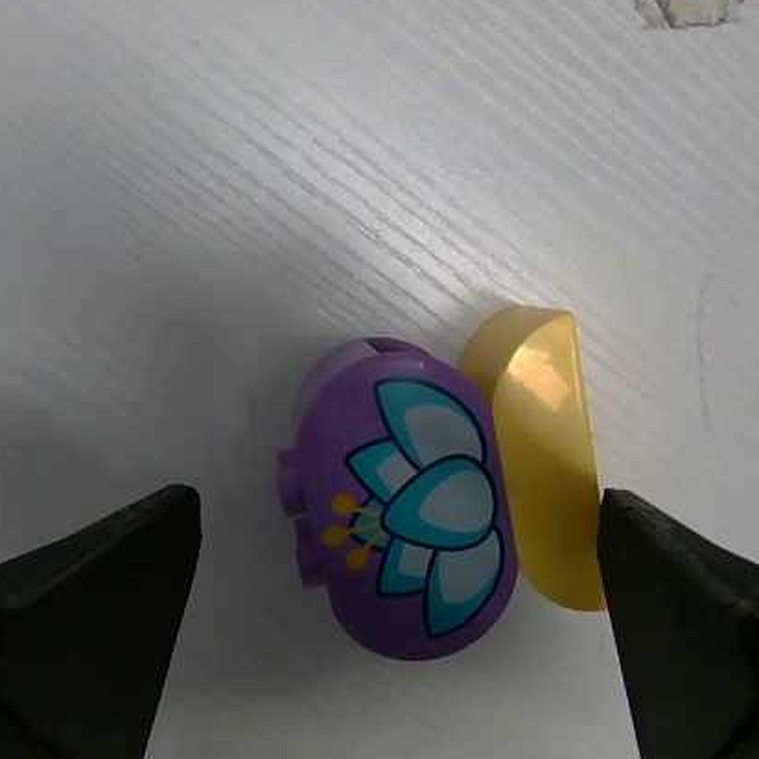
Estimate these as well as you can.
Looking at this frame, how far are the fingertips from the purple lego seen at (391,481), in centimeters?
2.8 centimetres

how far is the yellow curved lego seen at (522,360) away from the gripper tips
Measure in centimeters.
3.9 centimetres

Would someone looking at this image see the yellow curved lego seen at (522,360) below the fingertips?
no

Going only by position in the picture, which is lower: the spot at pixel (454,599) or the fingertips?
the spot at pixel (454,599)

